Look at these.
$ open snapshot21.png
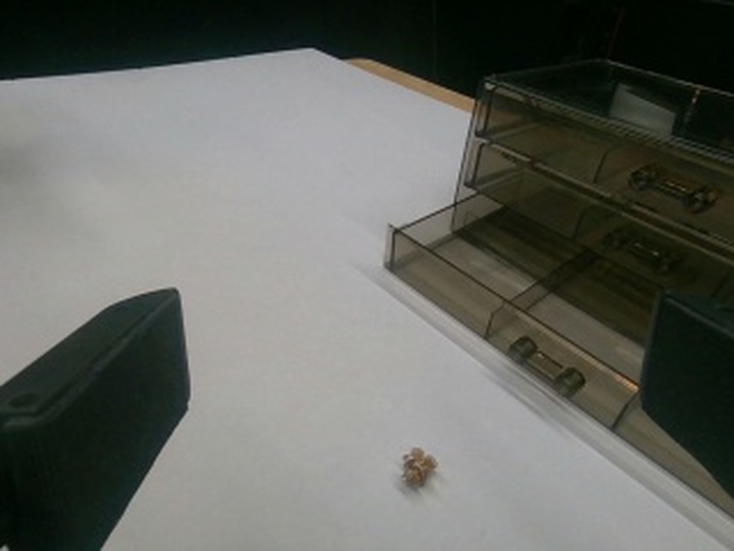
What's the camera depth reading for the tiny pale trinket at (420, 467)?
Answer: Approximately 18.8 centimetres
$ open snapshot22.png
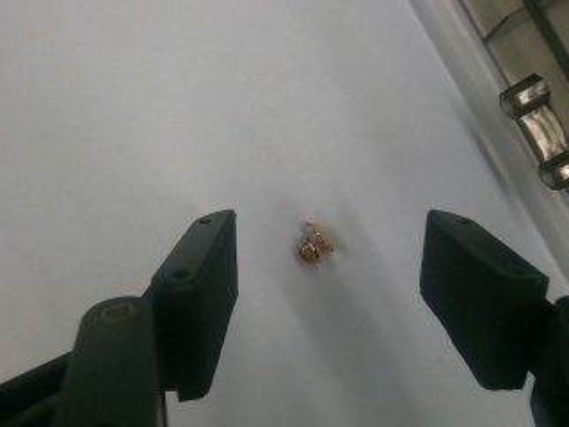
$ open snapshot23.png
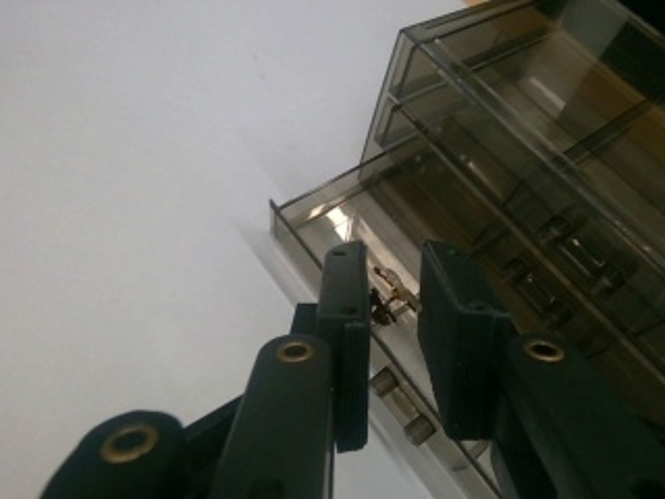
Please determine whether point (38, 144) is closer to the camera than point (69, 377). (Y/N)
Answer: N
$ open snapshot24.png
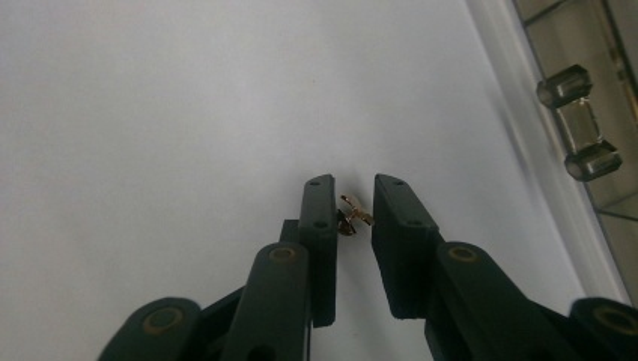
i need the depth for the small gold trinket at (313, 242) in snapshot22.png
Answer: Approximately 12.8 centimetres
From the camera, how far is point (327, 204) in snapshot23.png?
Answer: Approximately 25.8 centimetres
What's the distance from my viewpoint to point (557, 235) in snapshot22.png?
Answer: Approximately 13.0 centimetres
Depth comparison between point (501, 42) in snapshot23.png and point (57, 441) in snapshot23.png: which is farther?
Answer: Point (501, 42) in snapshot23.png
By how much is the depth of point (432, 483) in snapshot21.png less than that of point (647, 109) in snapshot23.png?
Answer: 4.0 centimetres
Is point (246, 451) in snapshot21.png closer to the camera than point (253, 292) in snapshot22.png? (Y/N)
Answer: N
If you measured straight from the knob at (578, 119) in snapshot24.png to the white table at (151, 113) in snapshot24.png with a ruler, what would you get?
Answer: Approximately 13.8 centimetres
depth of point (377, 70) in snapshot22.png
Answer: Approximately 13.4 centimetres
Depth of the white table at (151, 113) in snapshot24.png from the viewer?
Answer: Approximately 11.2 centimetres
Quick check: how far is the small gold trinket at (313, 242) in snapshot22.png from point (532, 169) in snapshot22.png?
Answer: Approximately 7.9 centimetres
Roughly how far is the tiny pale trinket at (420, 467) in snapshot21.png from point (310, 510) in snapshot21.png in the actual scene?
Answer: Approximately 4.3 centimetres
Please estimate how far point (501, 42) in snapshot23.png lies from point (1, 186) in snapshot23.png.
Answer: Approximately 27.0 centimetres
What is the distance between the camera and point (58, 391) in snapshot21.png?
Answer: Approximately 5.8 centimetres
